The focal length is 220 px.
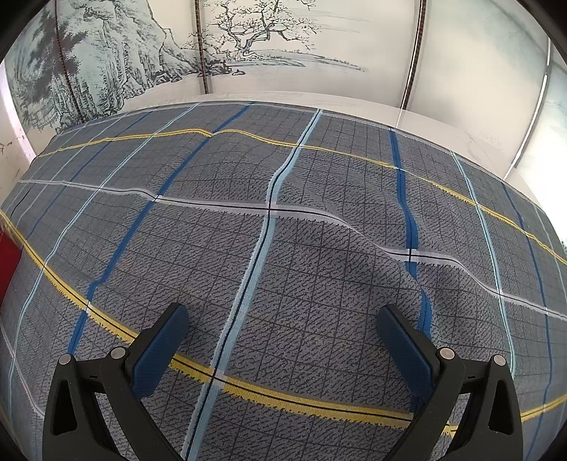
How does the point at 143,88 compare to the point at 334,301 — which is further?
the point at 143,88

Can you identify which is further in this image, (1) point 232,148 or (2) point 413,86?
(2) point 413,86

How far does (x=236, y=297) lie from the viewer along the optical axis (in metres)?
0.12

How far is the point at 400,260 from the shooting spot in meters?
0.13

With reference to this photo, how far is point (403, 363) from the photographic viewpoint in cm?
7.2

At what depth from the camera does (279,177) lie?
6.85 inches

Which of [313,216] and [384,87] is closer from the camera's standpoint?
[313,216]

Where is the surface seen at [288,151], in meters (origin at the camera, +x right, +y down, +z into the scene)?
(0.004, -0.076, 0.206)

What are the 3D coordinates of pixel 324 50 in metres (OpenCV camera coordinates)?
(0.089, -0.395, 0.364)

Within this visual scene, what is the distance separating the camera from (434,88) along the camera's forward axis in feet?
1.17

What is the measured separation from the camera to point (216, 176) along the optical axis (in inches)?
7.13

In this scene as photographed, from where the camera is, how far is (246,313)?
109mm

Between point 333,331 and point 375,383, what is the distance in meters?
0.04

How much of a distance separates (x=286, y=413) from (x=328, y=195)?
0.15 meters

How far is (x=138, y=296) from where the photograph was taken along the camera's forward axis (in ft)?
0.37

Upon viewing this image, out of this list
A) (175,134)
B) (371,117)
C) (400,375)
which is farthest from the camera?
(371,117)

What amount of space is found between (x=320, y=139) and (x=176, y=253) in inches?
7.25

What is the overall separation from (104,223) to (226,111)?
0.22m

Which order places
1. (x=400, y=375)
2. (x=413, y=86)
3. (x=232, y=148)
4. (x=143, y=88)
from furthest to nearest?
(x=143, y=88) → (x=413, y=86) → (x=232, y=148) → (x=400, y=375)

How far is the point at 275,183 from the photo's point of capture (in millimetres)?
167

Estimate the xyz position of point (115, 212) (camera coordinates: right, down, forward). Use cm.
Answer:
(-15.0, -1.8, 15.7)

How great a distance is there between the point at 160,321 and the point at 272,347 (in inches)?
2.12

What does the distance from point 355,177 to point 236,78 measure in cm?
45.0
